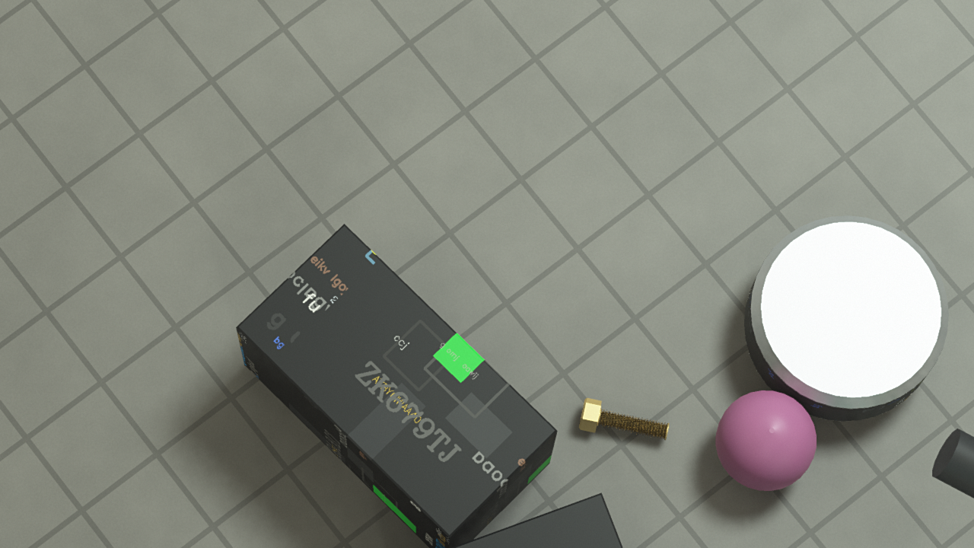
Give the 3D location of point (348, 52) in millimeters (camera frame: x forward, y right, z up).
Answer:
(1376, -62, 99)

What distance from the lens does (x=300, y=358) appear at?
4.158 ft

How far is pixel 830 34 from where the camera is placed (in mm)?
1385

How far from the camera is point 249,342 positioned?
127.3 centimetres

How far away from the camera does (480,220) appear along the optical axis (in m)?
1.359

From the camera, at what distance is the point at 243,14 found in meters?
1.380

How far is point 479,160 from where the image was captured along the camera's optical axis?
136.6 cm

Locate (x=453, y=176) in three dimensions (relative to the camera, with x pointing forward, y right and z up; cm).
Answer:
(136.3, -1.5, 4.3)

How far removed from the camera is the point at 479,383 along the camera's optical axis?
1.267m

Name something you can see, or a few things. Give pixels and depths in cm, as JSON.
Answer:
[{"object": "ball", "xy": [765, 441], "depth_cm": 129.4}, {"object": "box", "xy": [396, 393], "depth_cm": 126.5}]

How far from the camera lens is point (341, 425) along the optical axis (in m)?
1.261

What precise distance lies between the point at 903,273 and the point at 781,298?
54 mm

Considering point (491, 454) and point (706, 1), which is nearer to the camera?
point (491, 454)

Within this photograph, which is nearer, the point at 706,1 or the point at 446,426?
the point at 446,426

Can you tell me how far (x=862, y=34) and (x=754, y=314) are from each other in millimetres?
152

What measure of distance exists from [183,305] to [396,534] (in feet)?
0.451

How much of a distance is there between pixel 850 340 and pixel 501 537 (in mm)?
179
